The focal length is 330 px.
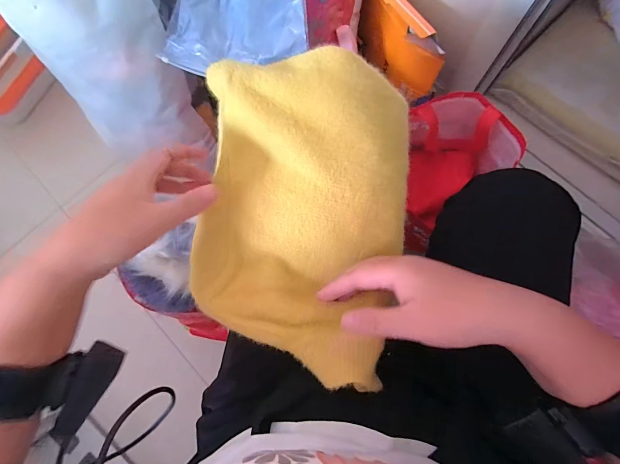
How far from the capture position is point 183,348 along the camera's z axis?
802 millimetres

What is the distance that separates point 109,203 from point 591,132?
2.760ft

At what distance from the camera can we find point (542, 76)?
2.240 ft

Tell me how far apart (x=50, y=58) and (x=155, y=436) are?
2.521 ft

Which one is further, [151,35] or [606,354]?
[151,35]

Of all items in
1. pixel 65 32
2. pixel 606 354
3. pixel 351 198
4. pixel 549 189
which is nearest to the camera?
pixel 606 354

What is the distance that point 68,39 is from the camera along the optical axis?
20.82 inches

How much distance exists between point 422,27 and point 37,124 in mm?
1079

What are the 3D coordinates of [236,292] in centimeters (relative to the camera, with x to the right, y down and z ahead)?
(-7.2, 6.0, 33.1)

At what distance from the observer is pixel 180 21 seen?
1.878 feet

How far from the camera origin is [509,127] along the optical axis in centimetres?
52.8

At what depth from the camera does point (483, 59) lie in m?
0.593

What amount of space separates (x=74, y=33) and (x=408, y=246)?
0.629 metres

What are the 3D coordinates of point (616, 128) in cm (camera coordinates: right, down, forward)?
(59.7, -20.2, 64.2)

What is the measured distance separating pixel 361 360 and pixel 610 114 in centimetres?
72.6

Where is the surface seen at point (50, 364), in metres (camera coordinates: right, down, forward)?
(-0.201, 0.103, 0.263)

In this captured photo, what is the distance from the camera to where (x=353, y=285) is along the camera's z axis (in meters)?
0.292

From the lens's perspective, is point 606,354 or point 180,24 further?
point 180,24

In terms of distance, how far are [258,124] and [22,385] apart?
0.278 meters

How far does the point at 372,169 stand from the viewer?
12.24 inches

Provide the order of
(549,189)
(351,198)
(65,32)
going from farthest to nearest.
(65,32) > (549,189) > (351,198)

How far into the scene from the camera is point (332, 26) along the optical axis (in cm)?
59.9

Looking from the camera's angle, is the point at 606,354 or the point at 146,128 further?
the point at 146,128
